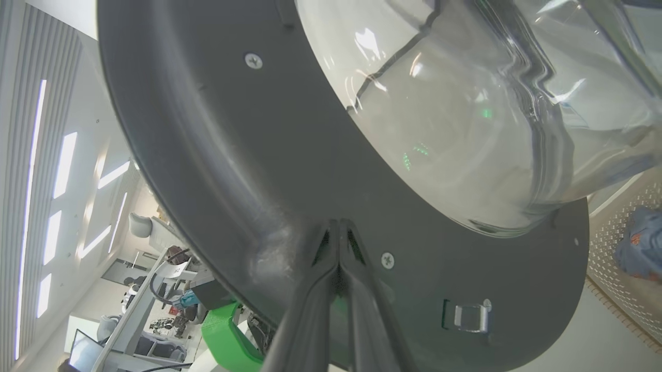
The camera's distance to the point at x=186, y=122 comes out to 10.3 cm.
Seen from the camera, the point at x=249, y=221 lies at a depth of 10.6 cm.
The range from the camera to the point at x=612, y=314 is 35.8 cm.
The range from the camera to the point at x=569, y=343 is 38.8 cm.
